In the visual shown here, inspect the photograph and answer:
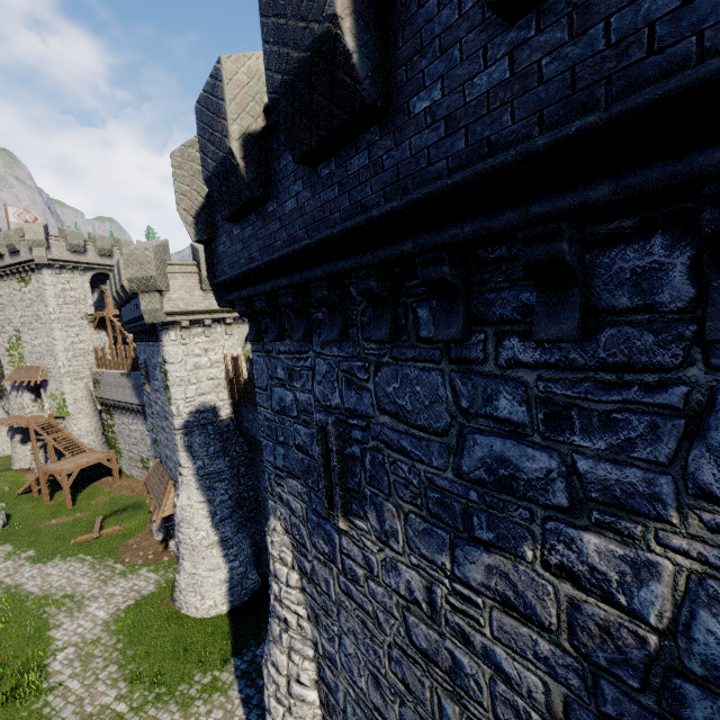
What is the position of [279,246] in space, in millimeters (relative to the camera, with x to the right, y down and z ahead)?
(-1180, -1659, 5281)

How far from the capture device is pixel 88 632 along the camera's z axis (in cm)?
1667

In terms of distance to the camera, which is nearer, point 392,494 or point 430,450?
point 430,450

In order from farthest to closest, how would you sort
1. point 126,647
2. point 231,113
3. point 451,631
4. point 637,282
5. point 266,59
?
point 126,647, point 231,113, point 451,631, point 266,59, point 637,282

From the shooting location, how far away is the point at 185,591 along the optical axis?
17.1 metres

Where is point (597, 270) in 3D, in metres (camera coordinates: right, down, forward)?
(1.71, -0.64, 2.59)

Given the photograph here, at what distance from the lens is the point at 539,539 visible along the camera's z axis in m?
3.22

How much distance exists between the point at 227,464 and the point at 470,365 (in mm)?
17052

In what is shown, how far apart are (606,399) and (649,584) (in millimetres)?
1356

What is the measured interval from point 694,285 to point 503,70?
1868mm

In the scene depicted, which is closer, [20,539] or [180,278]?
[180,278]

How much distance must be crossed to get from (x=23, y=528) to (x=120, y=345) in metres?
15.6

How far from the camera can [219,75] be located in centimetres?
486

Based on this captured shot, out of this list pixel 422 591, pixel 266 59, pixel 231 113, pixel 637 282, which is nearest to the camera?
pixel 637 282

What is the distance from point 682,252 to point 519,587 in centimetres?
314

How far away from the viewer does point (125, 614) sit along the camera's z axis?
57.7 ft

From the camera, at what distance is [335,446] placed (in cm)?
556

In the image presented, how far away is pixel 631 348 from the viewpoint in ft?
8.18

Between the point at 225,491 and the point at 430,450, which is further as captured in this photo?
the point at 225,491

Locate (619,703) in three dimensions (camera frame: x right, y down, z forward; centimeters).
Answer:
(207, 275, 288)

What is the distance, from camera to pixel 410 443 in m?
4.38

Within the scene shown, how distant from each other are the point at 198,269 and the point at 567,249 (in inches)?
657

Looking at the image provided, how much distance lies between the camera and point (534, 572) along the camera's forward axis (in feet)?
10.8
